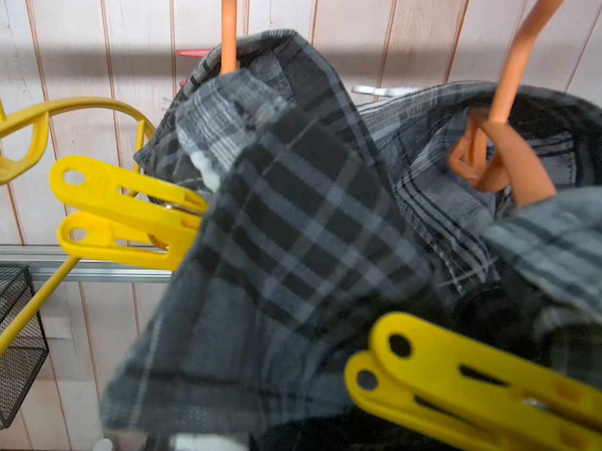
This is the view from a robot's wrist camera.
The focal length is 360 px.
### What's farther from the viewpoint: the point at (23, 429) or the point at (373, 12)?
A. the point at (373, 12)
B. the point at (23, 429)
B. the point at (23, 429)

### Measure the straight-line distance from the point at (24, 281) to the point at (373, 12).
A. 91 cm
B. 25 cm
C. 47 cm
D. 174 cm
C. 47 cm

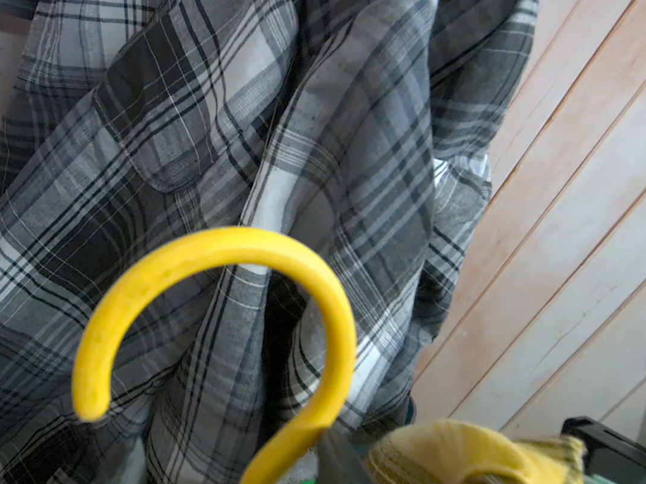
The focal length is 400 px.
### What's farther from the viewpoint: the point at (358, 234) or the point at (97, 103)?
A. the point at (97, 103)
B. the point at (358, 234)
A. the point at (97, 103)

### Measure the straight-line distance from the point at (449, 103) to the point at (399, 155).
A. 11 cm
B. 7 cm
B. 7 cm

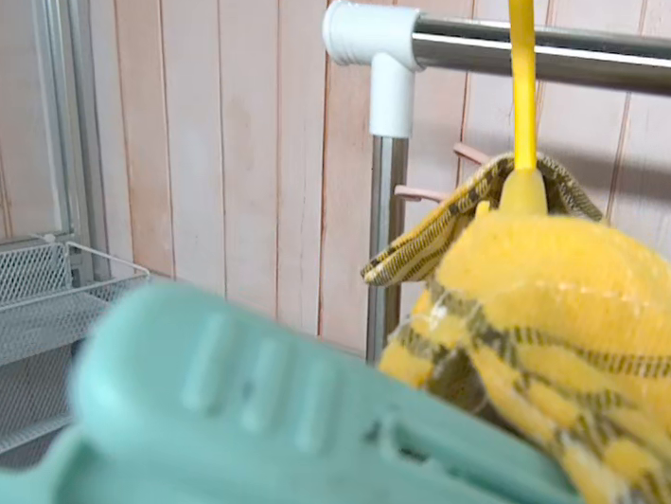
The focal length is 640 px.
### What's farther from the viewpoint: the point at (471, 37) or the point at (104, 208)?
A. the point at (104, 208)
B. the point at (471, 37)
A. the point at (104, 208)

### Measure the straight-line distance from the point at (471, 37) to the point at (104, 208).
A. 41 cm
B. 63 cm
B. 63 cm

